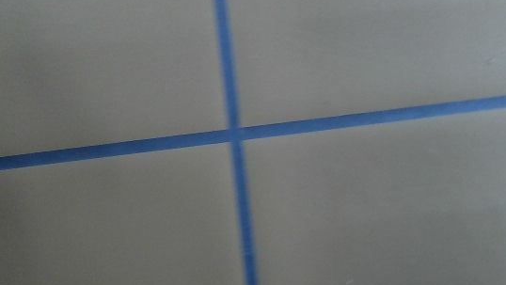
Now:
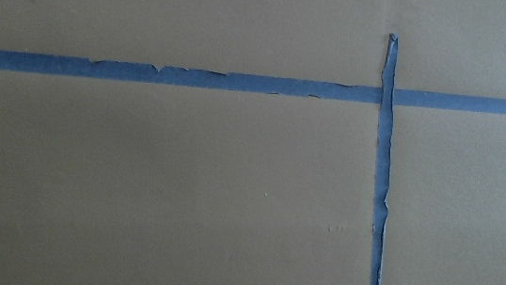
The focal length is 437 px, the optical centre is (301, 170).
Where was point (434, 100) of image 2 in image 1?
out of view
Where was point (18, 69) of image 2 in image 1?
[481, 108]
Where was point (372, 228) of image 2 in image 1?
out of view
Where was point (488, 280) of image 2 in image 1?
out of view
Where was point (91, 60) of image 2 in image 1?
out of view
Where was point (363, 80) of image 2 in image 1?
out of view
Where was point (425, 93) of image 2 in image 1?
out of view
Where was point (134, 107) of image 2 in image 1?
out of view
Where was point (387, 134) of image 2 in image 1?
out of view
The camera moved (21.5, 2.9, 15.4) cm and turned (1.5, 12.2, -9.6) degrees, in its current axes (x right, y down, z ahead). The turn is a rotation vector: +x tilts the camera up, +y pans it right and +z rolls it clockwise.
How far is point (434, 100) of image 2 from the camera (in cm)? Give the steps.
In image 1: out of view, so can't triangulate
Depth by eye: about 28.1 cm
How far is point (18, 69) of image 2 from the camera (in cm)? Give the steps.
In image 1: (481, 108)
Lens distortion: small
Without the rotation = (481, 108) rotated by (-1.5, -12.2, 9.6) degrees = (386, 144)
Parallax in x = 386 - 18 = 368 px
Pixels from centre = 386 - 301 = 85 px
Depth = (focal length * move right - pixels from centre * move ahead) / parallax = (437 * 21.5 - 85 * 15.4) / 368 = (9395.5 - 1309) / 368 = 8086.5 / 368 = 22.0 cm
